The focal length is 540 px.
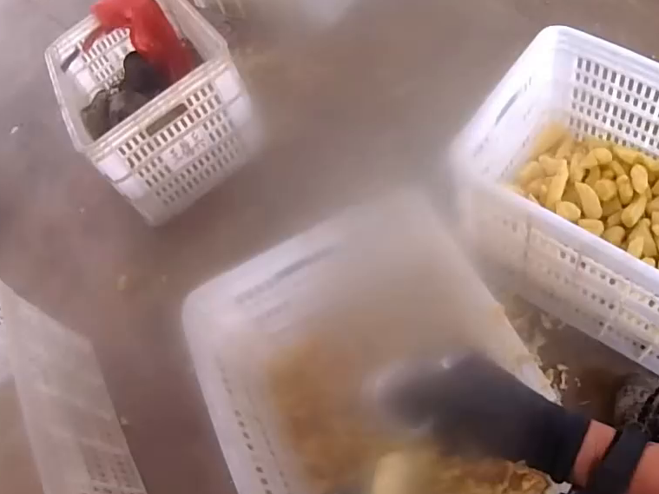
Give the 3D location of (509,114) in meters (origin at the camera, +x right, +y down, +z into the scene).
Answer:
(0.286, -0.210, 0.798)

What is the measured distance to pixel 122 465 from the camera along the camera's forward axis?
2.801 feet

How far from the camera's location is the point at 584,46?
2.459ft

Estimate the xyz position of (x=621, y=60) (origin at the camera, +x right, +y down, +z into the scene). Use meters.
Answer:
(0.463, -0.294, 0.721)

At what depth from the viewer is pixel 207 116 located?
101.0 centimetres

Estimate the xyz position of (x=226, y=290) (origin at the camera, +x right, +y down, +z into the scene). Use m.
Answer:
(-0.140, 0.060, 0.713)

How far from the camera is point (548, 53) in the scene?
0.79 metres

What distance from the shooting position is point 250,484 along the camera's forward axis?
575 mm

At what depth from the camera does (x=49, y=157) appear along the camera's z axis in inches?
52.78

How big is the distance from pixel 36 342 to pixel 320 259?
513 mm

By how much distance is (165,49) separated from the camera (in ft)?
4.00

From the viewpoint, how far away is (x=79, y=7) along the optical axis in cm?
184.4

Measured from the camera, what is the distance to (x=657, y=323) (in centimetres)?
64.1
